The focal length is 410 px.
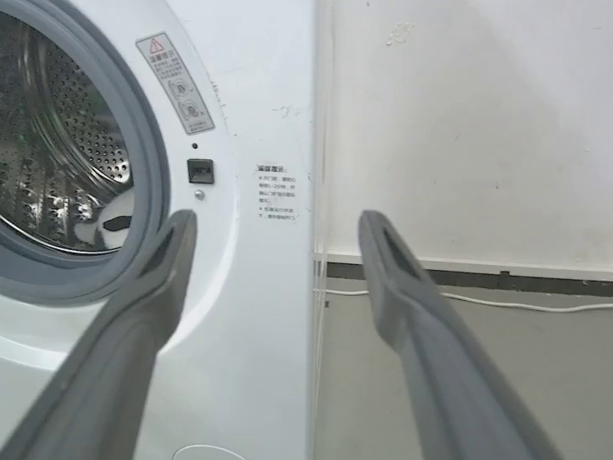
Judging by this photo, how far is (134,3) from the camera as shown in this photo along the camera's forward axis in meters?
0.28

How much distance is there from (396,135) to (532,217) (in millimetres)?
329

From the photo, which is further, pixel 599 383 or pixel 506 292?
pixel 506 292

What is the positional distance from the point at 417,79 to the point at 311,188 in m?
0.57

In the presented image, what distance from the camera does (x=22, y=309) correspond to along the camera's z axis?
44.5 centimetres

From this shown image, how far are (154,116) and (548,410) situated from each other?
75.4 cm

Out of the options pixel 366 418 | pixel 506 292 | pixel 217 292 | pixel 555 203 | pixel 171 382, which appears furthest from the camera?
pixel 506 292

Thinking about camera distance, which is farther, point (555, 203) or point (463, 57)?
point (555, 203)

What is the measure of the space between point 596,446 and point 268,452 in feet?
1.69

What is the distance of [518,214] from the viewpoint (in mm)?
883

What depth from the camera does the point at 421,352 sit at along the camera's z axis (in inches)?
3.10

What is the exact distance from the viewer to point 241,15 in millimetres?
260

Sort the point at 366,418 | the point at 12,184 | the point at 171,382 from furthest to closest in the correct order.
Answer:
the point at 366,418
the point at 12,184
the point at 171,382

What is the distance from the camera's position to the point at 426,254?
95.0 cm

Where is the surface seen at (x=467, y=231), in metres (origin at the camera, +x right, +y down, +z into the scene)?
(0.344, 0.000, 0.915)

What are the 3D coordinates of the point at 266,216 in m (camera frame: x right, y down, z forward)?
(-0.033, -0.012, 0.329)

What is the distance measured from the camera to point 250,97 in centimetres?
28.5

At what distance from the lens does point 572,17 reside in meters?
0.71

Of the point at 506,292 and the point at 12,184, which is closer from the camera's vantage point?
the point at 12,184

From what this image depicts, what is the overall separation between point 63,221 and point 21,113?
0.17m

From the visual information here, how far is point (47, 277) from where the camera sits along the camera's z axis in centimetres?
45.1

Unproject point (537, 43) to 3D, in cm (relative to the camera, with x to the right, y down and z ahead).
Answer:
(41.3, -33.4, 73.9)

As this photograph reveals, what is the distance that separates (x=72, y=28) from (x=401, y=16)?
622 millimetres
